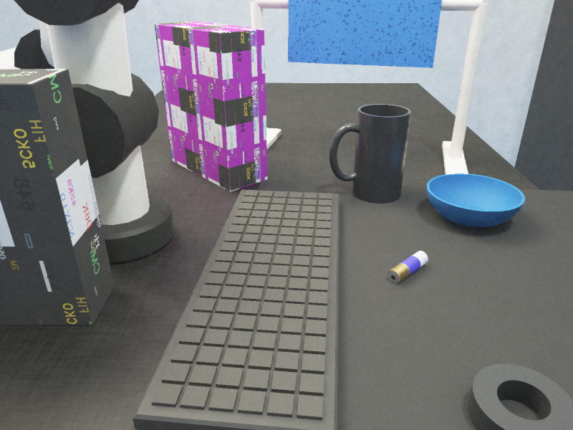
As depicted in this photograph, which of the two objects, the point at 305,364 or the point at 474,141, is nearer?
the point at 305,364

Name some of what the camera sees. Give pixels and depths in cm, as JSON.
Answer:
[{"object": "battery", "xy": [407, 266], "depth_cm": 44.5}, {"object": "keyboard", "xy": [257, 325], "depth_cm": 37.0}, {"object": "box", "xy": [215, 100], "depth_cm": 59.2}]

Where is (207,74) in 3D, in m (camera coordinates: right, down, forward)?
(-0.101, -0.180, 0.587)

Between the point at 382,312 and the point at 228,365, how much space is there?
149mm

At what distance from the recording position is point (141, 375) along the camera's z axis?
0.342 metres

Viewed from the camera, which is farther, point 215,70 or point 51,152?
point 215,70

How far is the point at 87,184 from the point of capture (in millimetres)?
382

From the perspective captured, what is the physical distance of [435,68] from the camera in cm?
258.9

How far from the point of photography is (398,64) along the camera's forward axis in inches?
26.39

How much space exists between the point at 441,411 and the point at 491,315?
0.124 meters

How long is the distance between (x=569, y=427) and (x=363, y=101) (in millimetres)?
916

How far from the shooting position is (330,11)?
0.665 m

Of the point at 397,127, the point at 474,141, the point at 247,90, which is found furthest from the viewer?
the point at 474,141

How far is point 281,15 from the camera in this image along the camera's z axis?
100.94 inches

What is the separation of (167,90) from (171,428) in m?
0.514

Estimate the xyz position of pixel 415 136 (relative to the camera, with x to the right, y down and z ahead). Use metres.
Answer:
(0.240, -0.146, 0.856)

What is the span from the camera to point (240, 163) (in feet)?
2.061

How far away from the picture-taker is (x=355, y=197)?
61.8cm
